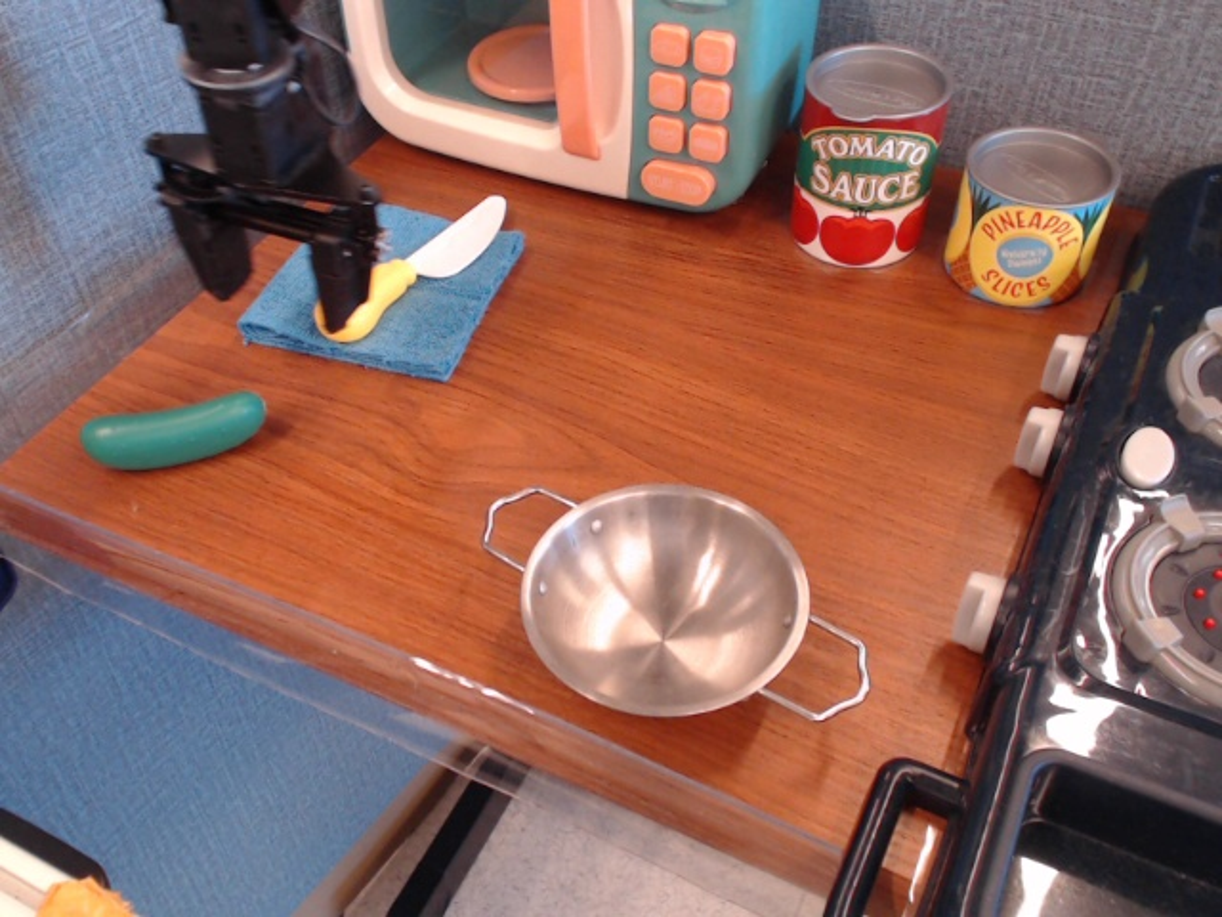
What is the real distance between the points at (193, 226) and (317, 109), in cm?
7.0
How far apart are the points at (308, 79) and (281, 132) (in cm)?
2.5
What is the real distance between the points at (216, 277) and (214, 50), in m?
0.11
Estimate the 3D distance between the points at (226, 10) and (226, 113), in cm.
4.1
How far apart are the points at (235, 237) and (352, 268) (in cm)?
7.0
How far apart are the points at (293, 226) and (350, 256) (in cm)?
2.8
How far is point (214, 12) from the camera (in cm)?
40.0
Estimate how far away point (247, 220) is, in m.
0.47
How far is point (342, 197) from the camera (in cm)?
44.2
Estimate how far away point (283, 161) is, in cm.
44.4
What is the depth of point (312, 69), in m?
0.45
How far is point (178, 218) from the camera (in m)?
0.47
